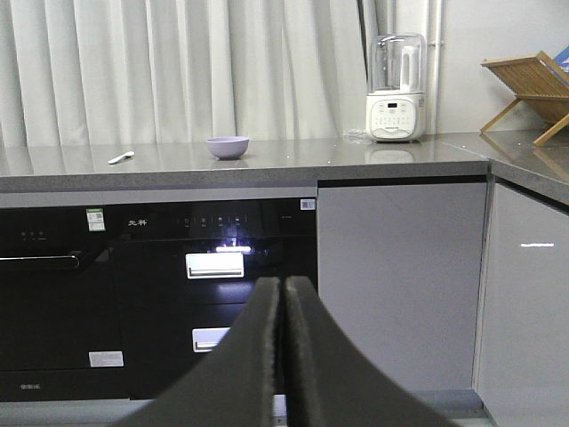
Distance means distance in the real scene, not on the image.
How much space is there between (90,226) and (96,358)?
1.359 ft

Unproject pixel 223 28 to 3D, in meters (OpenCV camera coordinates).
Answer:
(-0.228, -0.646, 1.678)

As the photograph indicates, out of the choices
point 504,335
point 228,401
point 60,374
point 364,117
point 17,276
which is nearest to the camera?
point 228,401

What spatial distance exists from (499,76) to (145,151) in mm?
1323

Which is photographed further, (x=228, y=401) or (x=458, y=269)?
(x=458, y=269)

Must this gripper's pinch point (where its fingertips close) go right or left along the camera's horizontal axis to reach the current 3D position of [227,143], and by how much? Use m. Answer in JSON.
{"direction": "left", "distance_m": 0.165}

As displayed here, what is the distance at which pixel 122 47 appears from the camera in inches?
67.31

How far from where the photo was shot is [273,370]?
77mm

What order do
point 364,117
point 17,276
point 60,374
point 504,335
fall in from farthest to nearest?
point 364,117
point 60,374
point 17,276
point 504,335

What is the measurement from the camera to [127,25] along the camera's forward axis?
168.8 cm

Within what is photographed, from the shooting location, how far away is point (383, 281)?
127.7 centimetres

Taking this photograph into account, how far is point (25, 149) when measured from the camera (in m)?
1.75

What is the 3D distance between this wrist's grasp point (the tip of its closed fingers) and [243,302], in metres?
1.21

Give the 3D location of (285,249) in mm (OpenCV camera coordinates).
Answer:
(4, 142, 1257)

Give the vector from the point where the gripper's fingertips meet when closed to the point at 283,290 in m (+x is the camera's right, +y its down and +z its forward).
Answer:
(0.000, -0.008, -0.013)

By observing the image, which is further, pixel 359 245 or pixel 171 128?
pixel 171 128

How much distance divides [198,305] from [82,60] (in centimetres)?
108.6

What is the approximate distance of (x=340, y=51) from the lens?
5.714ft

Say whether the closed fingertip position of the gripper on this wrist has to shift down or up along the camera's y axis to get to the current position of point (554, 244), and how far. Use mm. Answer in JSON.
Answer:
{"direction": "down", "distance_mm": 62}

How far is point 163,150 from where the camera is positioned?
158.8 cm

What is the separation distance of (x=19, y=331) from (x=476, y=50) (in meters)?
1.82

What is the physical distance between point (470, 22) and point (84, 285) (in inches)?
63.44

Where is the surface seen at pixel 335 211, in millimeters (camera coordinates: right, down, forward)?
(141, 32, 1222)

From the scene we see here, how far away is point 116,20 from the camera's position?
1.70 m

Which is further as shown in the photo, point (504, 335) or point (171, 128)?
point (171, 128)

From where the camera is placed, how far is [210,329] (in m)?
1.32

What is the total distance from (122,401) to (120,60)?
1222 millimetres
